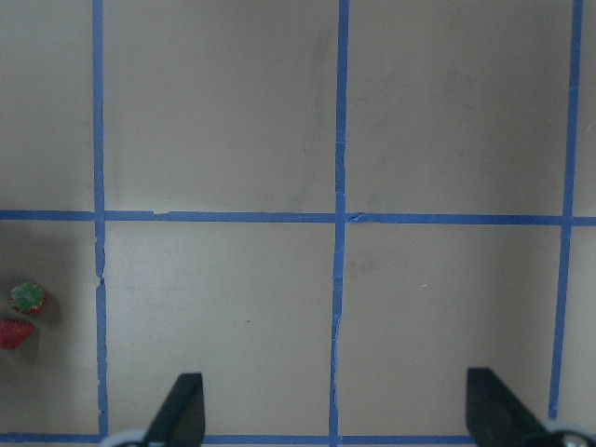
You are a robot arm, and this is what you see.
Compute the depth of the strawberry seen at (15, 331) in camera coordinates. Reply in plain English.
That's 16.7 inches.
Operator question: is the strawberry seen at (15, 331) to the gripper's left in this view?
Yep
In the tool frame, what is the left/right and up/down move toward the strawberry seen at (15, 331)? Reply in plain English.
You'd move 11.6 inches left and 2.9 inches down.
